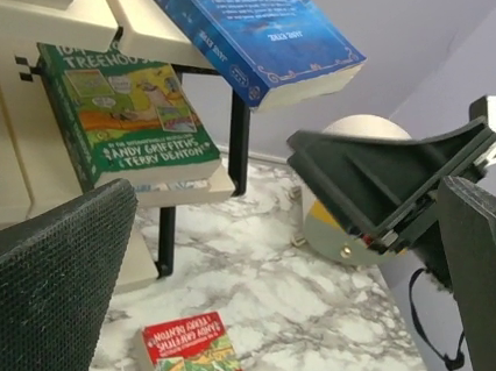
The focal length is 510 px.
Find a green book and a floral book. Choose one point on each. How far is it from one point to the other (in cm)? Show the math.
Green book: at (139, 140), depth ~ 49.2 cm
Floral book: at (190, 364), depth ~ 64.5 cm
Gap in the image plane ~ 29.3 cm
Depth gap = 64.5 - 49.2 = 15.3 cm
Distance = sqrt(gap in the image plane**2 + depth gap**2) = sqrt(29.3**2 + 15.3**2) = 33.1 cm
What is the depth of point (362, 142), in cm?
31.6
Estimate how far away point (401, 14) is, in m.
0.946
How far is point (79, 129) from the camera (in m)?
0.467
